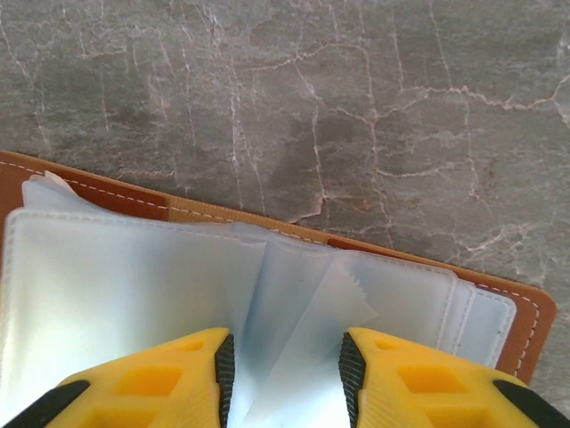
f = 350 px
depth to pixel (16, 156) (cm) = 10.2
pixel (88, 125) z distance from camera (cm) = 9.7
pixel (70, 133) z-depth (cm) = 9.8
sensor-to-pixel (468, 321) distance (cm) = 8.6
